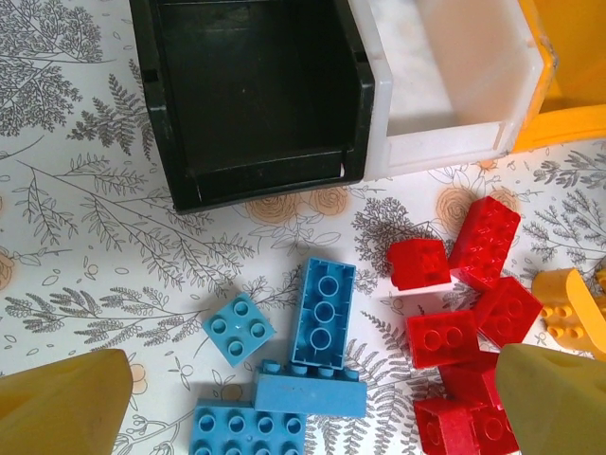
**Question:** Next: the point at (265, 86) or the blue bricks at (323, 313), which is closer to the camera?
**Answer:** the blue bricks at (323, 313)

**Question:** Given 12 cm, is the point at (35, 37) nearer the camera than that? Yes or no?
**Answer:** no

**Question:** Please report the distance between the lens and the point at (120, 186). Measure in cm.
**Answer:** 23.9 cm

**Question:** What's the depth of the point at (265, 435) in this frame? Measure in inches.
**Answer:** 8.1 in

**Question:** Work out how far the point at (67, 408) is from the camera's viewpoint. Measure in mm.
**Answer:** 71 mm

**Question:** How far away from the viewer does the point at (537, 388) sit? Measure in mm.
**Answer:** 78 mm

